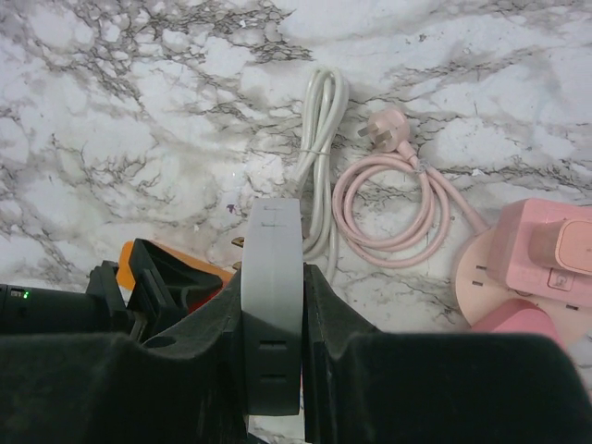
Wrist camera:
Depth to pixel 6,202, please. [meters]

0.471 metres

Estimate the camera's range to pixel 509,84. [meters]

0.310 metres

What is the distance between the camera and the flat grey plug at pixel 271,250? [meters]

0.098 metres

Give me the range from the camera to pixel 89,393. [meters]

0.036 metres

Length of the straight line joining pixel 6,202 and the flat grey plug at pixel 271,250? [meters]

0.531 metres

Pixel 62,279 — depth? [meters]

0.440 metres

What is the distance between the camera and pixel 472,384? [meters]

0.031 metres

